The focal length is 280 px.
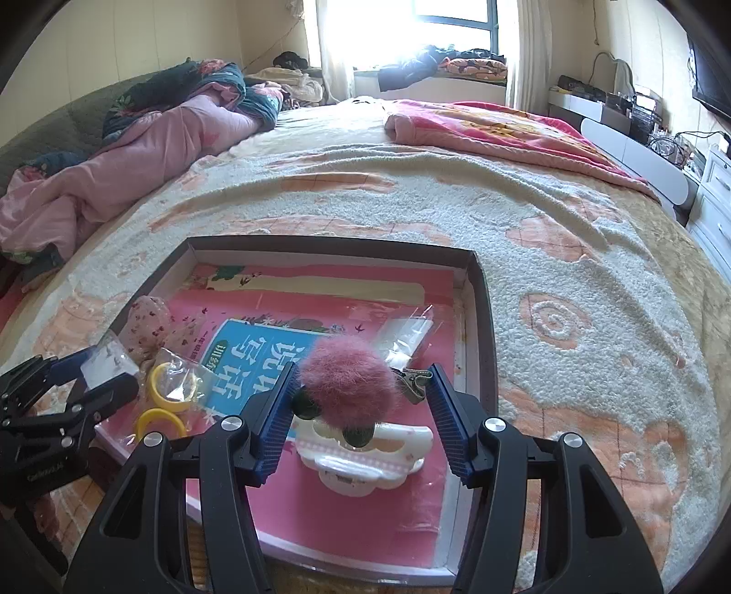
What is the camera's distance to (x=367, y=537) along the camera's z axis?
10.9 centimetres

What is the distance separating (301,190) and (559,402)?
42.1 cm

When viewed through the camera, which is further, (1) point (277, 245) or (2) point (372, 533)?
(1) point (277, 245)

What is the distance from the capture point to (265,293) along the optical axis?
0.246 meters

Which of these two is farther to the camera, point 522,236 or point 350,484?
point 522,236

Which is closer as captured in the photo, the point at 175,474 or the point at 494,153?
the point at 175,474

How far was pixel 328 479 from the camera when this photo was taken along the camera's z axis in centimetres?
12.5

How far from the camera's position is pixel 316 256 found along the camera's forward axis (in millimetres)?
254

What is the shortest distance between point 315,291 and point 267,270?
0.208 feet

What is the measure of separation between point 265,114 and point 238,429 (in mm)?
1192

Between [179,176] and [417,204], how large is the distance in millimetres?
688

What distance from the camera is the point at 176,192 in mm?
523

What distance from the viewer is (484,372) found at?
14.9 cm

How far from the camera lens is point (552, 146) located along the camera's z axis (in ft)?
1.700

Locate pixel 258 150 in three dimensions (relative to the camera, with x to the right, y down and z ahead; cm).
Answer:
(-29.2, -42.1, 67.4)

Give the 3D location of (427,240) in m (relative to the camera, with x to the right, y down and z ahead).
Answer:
(0.070, -0.064, 0.293)

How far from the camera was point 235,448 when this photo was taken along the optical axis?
6.5 centimetres

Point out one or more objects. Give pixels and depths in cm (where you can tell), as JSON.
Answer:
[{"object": "bright window", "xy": [448, 23]}, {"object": "pink pom-pom hair clip", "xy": [349, 386], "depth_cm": 8.8}]
